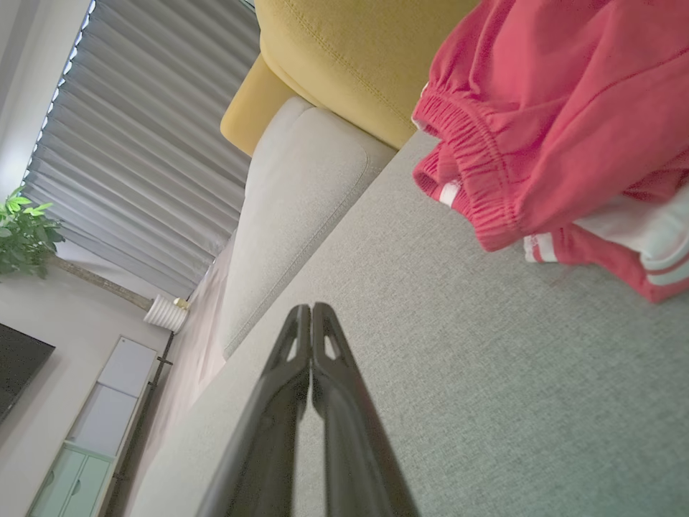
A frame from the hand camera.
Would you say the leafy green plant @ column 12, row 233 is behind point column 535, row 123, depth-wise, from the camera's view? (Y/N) Y.
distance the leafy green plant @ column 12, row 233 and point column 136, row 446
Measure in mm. Going straight from the leafy green plant @ column 12, row 233 to point column 136, row 446 covers 2141 millimeters.
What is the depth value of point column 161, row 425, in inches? Measured from the camera, point column 161, row 425 is 83.8 inches away.
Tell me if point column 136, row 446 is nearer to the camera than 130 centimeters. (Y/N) N.
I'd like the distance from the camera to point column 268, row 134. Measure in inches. The camera is separated from point column 268, row 134 by 88.0 inches.
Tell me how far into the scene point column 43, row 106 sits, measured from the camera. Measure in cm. From where the picture was taken, point column 43, row 106 is about 315.4 centimeters away.
